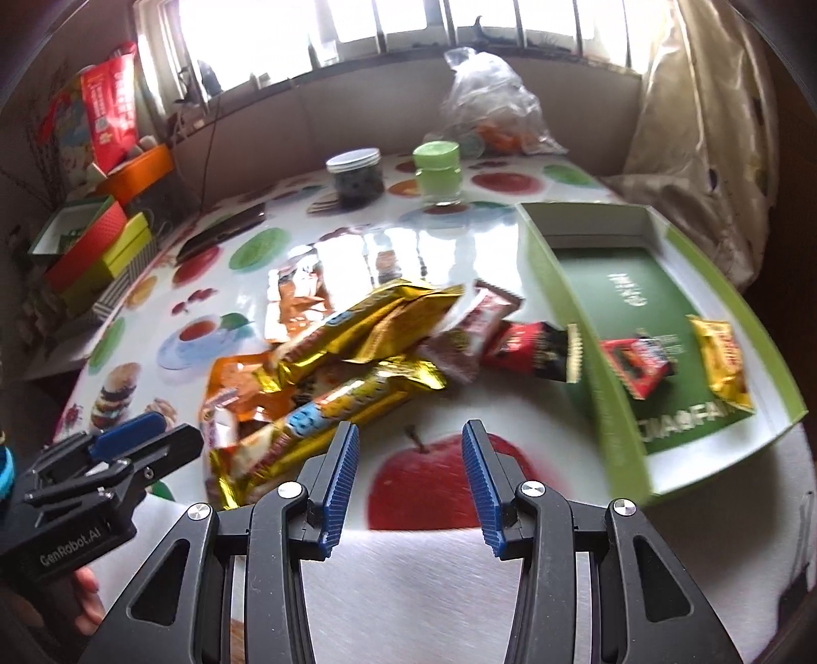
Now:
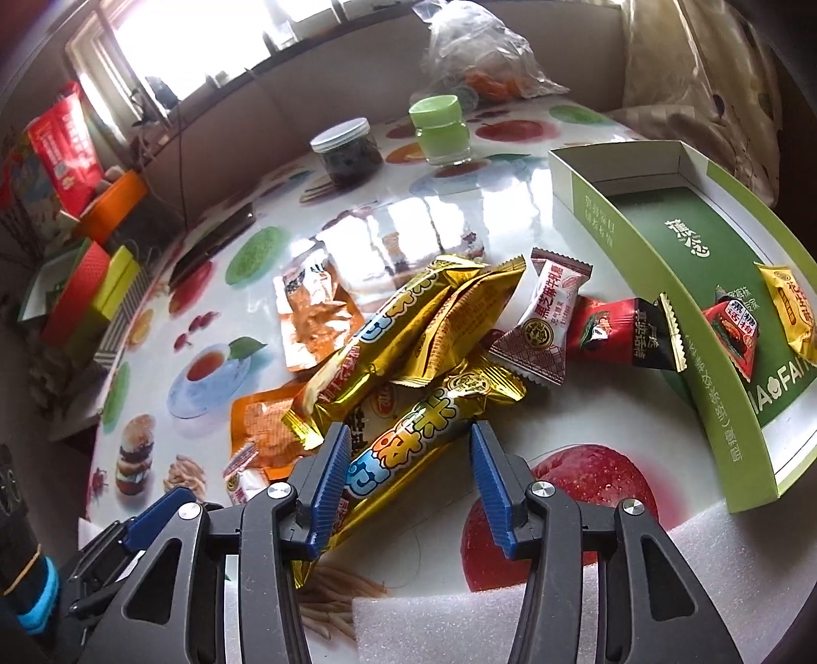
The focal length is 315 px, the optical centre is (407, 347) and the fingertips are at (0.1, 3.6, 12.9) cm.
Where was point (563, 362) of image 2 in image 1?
[476, 365]
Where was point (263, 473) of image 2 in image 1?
[234, 414]
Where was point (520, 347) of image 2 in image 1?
[443, 348]
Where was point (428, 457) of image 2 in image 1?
[358, 415]
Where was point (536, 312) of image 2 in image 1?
[461, 324]
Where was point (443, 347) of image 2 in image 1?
[384, 339]
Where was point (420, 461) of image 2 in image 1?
[351, 417]
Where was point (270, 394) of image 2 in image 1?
[247, 357]
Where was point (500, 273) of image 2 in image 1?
[442, 293]
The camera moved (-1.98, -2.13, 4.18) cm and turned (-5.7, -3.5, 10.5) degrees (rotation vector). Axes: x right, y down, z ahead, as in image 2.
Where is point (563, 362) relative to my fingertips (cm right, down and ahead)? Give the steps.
Match in image 1: (476, 365)
Lens distortion: too large to triangulate
Depth ≈ 12.2 cm
Right of the camera ≈ 6.7 cm
Down from the camera ≈ 0.7 cm
Offset = (right, down, depth) - fingertips = (6.7, 0.7, 12.2) - (0.1, 3.6, 12.9) = (6.6, -2.9, -0.7) cm
Between the fingers? no
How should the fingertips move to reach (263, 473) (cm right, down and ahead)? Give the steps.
Match in image 1: (234, 414)
Lens distortion: noticeable, but triangulation still works here
Without the rotation = (234, 414) rotated by (5.7, 3.5, -10.5) degrees = (273, 408)
Disparity in y = 408 - 473 = -65 px
Pixels from centre = 408 - 347 = 61 px
Depth = (focal length × move down - pixels from centre × move ahead) / disparity = (315 × (-2.13) - 61 × 4.18) / (-65) = (-670.95 - 254.98) / (-65) = -925.93 / (-65) = 14.2 cm
Right of the camera ≈ -7.5 cm
Down from the camera ≈ 6.6 cm
Offset = (right, down, depth) - fingertips = (-7.5, 6.6, 14.2) - (0.1, 3.6, 12.9) = (-7.6, 3.0, 1.3) cm
Between the fingers? no
